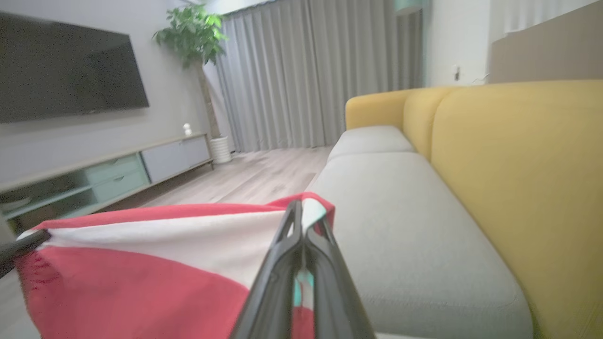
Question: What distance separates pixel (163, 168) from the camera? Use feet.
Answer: 7.5

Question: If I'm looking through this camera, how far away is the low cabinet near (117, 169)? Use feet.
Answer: 6.2

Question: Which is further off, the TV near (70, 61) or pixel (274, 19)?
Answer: pixel (274, 19)

